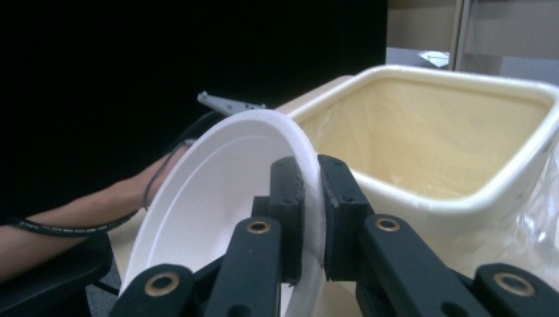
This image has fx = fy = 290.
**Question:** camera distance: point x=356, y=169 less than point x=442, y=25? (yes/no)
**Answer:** Yes

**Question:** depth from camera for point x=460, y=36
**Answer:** Approx. 1.497 metres

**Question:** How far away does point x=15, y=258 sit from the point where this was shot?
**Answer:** Approx. 0.323 metres

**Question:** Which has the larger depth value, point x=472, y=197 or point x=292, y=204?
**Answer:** Point x=472, y=197

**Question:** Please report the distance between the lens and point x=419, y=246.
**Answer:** Approx. 0.061 metres

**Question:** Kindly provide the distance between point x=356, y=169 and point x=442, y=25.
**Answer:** Approx. 1.692 metres

